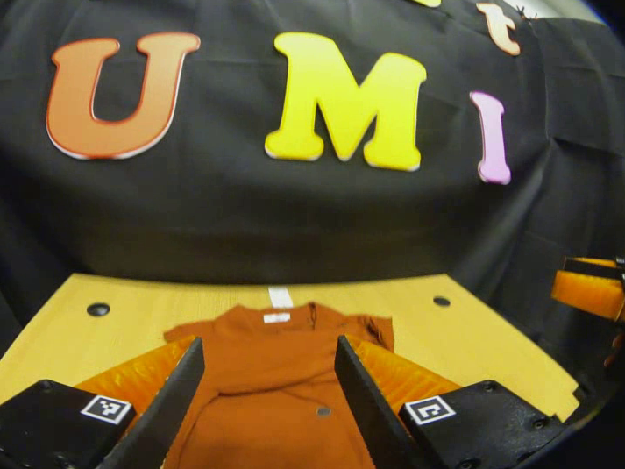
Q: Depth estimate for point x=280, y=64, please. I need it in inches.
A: About 17.9 inches from the camera.
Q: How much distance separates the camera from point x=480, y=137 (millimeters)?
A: Estimated at 661 millimeters.
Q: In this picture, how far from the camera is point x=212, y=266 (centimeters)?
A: It's 62.4 centimeters away.
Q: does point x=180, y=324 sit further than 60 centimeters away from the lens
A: no
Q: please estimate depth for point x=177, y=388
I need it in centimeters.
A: I'd say 8.9 centimeters.
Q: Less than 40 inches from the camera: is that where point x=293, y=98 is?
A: yes
